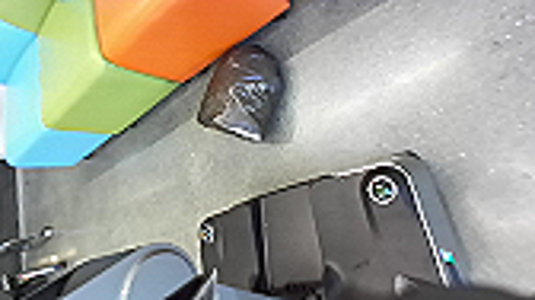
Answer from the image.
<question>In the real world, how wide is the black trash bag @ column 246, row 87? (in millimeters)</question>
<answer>219mm</answer>
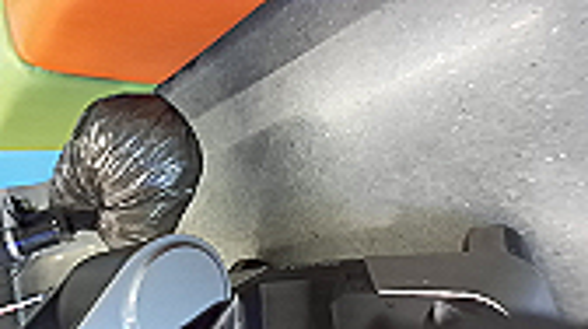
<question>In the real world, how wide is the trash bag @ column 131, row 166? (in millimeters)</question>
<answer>220mm</answer>
